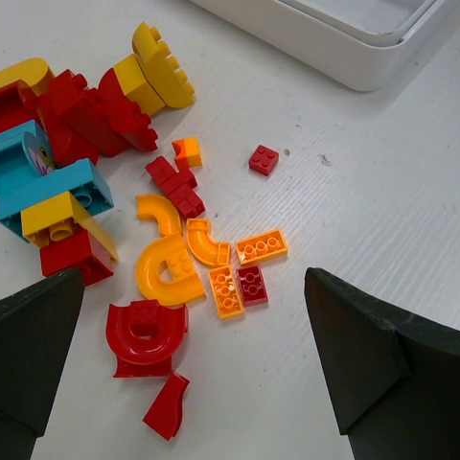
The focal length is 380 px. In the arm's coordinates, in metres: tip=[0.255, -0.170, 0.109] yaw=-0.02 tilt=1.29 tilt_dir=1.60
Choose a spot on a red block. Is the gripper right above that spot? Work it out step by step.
Red block: pixel (11, 104)
Where the gripper would land: (222, 318)
Error right in the image ≈ -0.139 m
Error up in the image ≈ 0.144 m
Image right, in the arm's axes = (cos(yaw), sin(yaw)) = (cos(-0.02), sin(-0.02)) = (1.000, -0.020)
Image up, in the arm's axes = (-sin(yaw), cos(yaw)) = (0.020, 1.000)
Move = error right · image right + error up · image up = -0.139 · (1.000, -0.020) + 0.144 · (0.020, 1.000) = (-0.136, 0.147) m
New position = tip + move = (0.255, -0.170) + (-0.136, 0.147) = (0.119, -0.023) m
Distance to move = √((-0.136)² + 0.147²) = 0.200 m
Lined up (within 0.02 m)? 0.200 ≥ 0.02, so no
